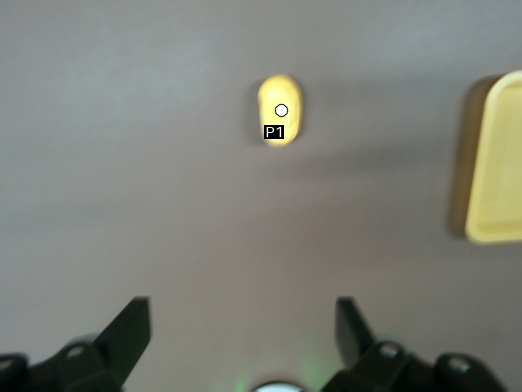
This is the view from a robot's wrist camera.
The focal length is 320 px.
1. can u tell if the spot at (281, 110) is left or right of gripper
right
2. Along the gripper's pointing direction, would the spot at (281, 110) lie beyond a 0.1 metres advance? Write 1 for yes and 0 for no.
1
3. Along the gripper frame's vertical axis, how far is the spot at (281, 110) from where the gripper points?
up 0.156 metres
